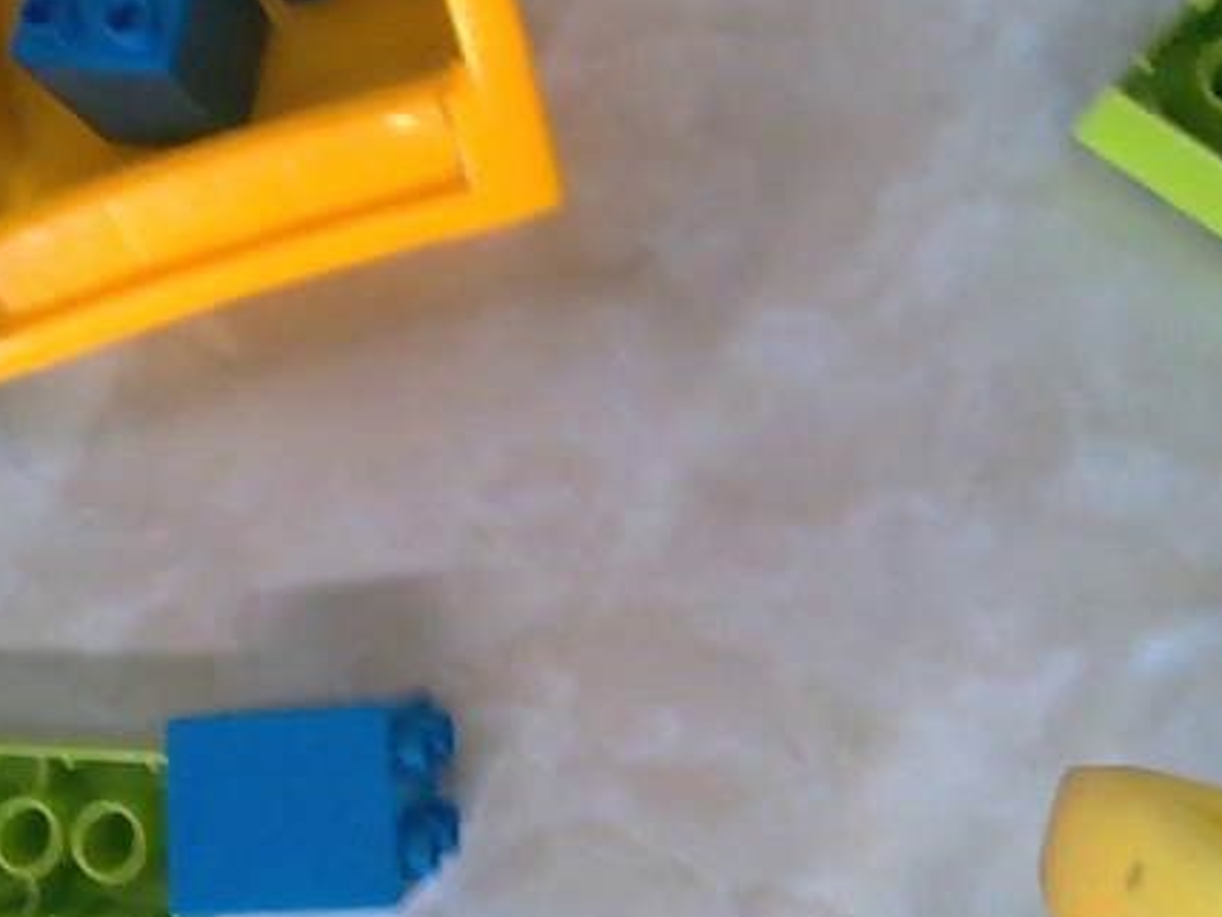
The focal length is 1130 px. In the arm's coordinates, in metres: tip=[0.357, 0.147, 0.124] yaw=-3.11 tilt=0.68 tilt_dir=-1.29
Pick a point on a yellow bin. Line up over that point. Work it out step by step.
Yellow bin: pixel (261, 204)
Going straight down, the gripper lands at: (617, 723)
Error right in the image ≈ -0.054 m
Error up in the image ≈ 0.089 m
Image right, in the arm's axes = (cos(yaw), sin(yaw)) = (cos(-3.11), sin(-3.11)) = (-1.000, -0.032)
Image up, in the arm's axes = (-sin(yaw), cos(yaw)) = (0.032, -1.000)
Move = error right × image right + error up × image up = -0.054 × (-1.000, -0.032) + 0.089 × (0.032, -1.000) = (0.057, -0.087) m
Goal = tip + move = (0.357, 0.147) + (0.057, -0.087) = (0.414, 0.060) m
Distance to move = √(0.057² + (-0.087)²) = 0.104 m
Lined up before moving (within 0.02 m)? 0.104 ≥ 0.02, so no
